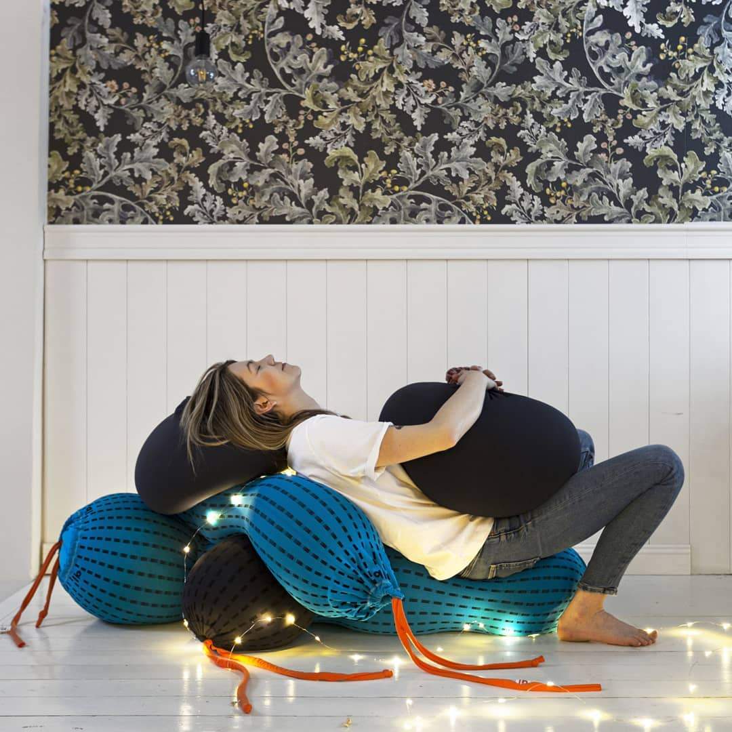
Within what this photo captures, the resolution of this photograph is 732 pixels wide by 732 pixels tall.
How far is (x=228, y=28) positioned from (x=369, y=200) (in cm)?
73

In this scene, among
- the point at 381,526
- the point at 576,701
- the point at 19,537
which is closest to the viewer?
the point at 576,701

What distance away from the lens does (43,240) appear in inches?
102

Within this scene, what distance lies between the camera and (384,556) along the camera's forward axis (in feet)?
5.46

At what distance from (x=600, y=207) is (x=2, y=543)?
225 centimetres

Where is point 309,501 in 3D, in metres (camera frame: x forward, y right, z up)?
(1.68, -0.12, -0.29)

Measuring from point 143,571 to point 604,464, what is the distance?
1.11 meters

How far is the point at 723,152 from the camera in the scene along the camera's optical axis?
259 centimetres

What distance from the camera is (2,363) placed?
2.56 metres

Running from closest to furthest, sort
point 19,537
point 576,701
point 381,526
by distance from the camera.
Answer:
point 576,701 < point 381,526 < point 19,537

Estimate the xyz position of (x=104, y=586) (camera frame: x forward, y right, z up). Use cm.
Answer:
(185, -62, -52)

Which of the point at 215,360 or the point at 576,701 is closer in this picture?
the point at 576,701

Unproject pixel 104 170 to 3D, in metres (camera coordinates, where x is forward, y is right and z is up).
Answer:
(2.61, -0.87, 0.65)

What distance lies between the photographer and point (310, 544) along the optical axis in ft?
5.35

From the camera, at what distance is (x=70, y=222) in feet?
8.57

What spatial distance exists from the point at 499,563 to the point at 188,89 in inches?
71.5

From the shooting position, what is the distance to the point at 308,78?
102 inches

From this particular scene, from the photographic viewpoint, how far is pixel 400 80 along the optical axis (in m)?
2.58

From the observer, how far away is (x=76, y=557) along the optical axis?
1.87 m

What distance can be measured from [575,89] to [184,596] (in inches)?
78.1

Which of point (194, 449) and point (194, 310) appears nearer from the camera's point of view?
point (194, 449)

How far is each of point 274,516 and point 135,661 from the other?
1.42ft

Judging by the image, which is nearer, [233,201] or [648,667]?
[648,667]
